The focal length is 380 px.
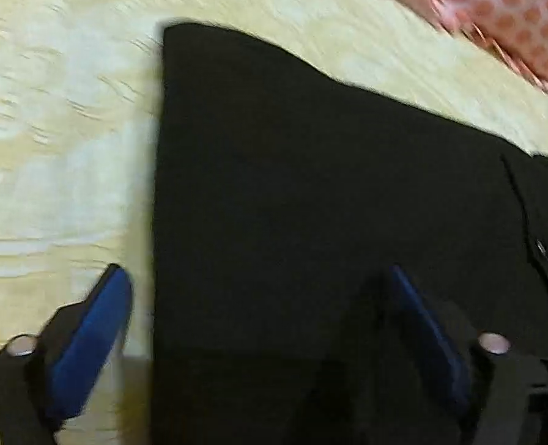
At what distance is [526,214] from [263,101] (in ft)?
0.580

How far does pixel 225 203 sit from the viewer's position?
13.1 cm

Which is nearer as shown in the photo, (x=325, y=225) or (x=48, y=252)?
(x=48, y=252)

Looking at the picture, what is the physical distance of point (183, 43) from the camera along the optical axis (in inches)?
6.03

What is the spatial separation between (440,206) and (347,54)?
0.433 feet

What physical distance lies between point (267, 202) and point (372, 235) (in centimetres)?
4.5

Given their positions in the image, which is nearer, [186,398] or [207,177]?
[186,398]

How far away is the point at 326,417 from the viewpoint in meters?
0.112

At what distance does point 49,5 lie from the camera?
152 millimetres

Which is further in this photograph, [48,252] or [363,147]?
[363,147]

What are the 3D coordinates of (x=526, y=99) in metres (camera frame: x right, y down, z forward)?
(0.330, -0.145, 0.387)

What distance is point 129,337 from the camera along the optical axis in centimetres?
11.4

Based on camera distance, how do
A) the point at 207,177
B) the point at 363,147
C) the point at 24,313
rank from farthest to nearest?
1. the point at 363,147
2. the point at 207,177
3. the point at 24,313

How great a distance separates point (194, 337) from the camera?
0.111 metres

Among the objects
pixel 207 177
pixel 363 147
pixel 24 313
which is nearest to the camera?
pixel 24 313

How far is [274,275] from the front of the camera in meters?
0.127

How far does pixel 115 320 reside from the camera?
0.314 ft

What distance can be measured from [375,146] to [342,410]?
114 mm

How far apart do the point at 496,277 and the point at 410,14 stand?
288mm

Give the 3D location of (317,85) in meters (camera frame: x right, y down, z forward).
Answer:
(0.021, -0.064, 0.168)

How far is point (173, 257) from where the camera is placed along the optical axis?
4.68 inches

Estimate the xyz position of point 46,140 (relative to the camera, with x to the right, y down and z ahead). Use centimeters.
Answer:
(-9.0, -3.0, 12.7)

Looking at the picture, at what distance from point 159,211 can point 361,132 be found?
9.8cm
